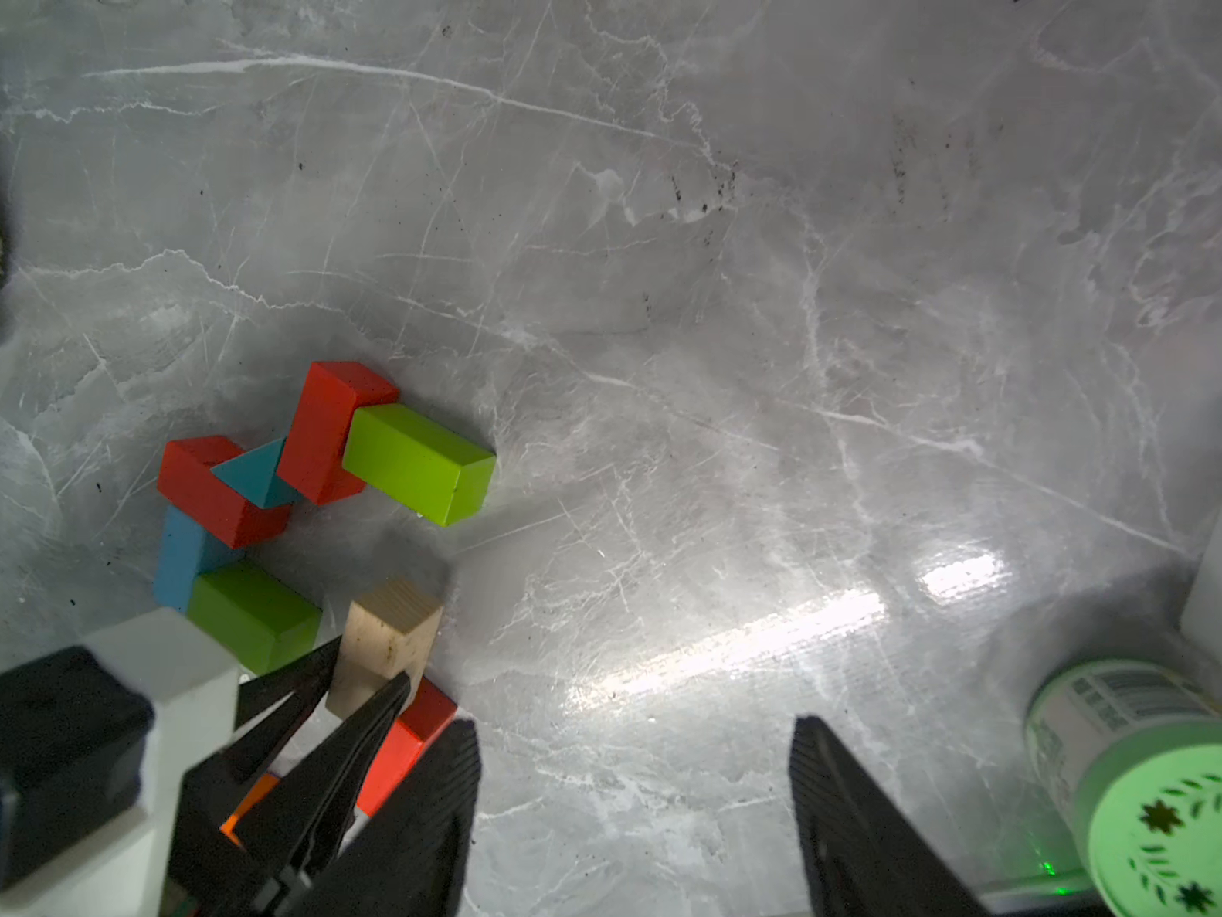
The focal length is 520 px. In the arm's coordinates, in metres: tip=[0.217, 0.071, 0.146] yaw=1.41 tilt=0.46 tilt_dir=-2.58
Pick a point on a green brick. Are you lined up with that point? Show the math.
Green brick: pixel (429, 468)
Where the gripper would land: (714, 540)
Error right in the image ≈ -0.122 m
Error up in the image ≈ 0.029 m
Image right, in the arm's axes = (cos(yaw), sin(yaw)) = (cos(1.41), sin(1.41)) = (0.160, 0.987)
Image up, in the arm's axes = (-sin(yaw), cos(yaw)) = (-0.987, 0.160)
Move = error right × image right + error up × image up = -0.122 × (0.160, 0.987) + 0.029 × (-0.987, 0.160) = (-0.048, -0.116) m
Goal = tip + move = (0.217, 0.071) + (-0.048, -0.116) = (0.169, -0.045) m
Distance to move = √((-0.048)² + (-0.116)²) = 0.126 m
Lined up (within 0.02 m)? 0.126 ≥ 0.02, so no
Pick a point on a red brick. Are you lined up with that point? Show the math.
Red brick: pixel (191, 487)
Where the gripper would land: (714, 540)
Error right in the image ≈ -0.274 m
Error up in the image ≈ 0.011 m
Image right, in the arm's axes = (cos(yaw), sin(yaw)) = (cos(1.41), sin(1.41)) = (0.160, 0.987)
Image up, in the arm's axes = (-sin(yaw), cos(yaw)) = (-0.987, 0.160)
Move = error right × image right + error up × image up = -0.274 × (0.160, 0.987) + 0.011 × (-0.987, 0.160) = (-0.055, -0.269) m
Goal = tip + move = (0.217, 0.071) + (-0.055, -0.269) = (0.162, -0.198) m
Distance to move = √((-0.055)² + (-0.269)²) = 0.275 m
Lined up (within 0.02 m)? 0.275 ≥ 0.02, so no
